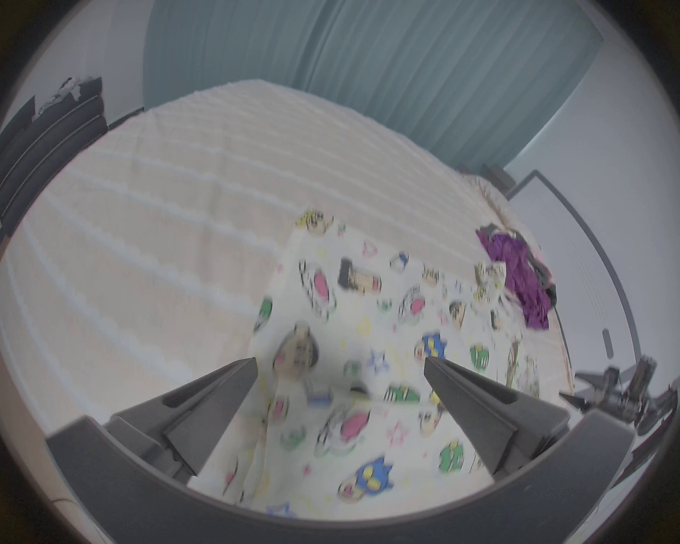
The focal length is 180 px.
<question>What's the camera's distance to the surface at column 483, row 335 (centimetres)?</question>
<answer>Its depth is about 27.5 cm.</answer>
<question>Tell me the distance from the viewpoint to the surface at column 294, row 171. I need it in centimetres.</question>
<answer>The depth is 30.6 cm.</answer>
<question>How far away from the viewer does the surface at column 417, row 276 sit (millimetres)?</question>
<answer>The surface at column 417, row 276 sits about 280 mm away.</answer>
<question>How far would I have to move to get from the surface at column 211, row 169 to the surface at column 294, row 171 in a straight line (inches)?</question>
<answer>Roughly 5.6 in in a straight line.</answer>
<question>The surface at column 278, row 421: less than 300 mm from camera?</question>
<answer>Yes.</answer>
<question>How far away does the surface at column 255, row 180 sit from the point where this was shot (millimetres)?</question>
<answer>That's 258 mm.</answer>
